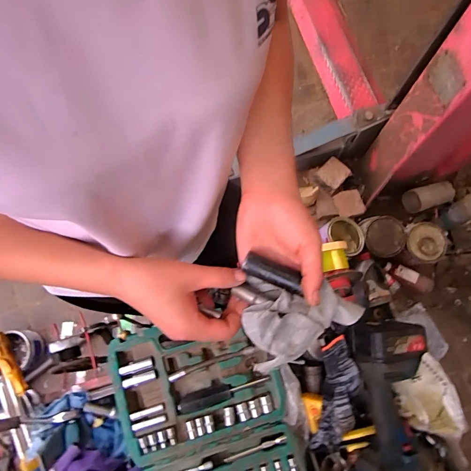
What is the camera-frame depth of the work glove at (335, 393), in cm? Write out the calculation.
Opposite edges: (343, 335), (330, 448)
Actual span across the line of sight ≈ 18.5 cm
Apparent span = √((343 - 330)² + (448 - 335)²) = 114 px
Focal length ≈ 330 px
Depth = focal length × actual span / apparent span = 330 × 18.5 / 114 = 53.6 cm
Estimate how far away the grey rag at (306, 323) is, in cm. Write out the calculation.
Opposite edges: (241, 315), (362, 315)
Actual span across the line of sight ≈ 11.9 cm
Apparent span = 362 - 241 = 121 px
Depth = focal length × actual span / apparent span = 330 × 11.9 / 121 = 32.5 cm
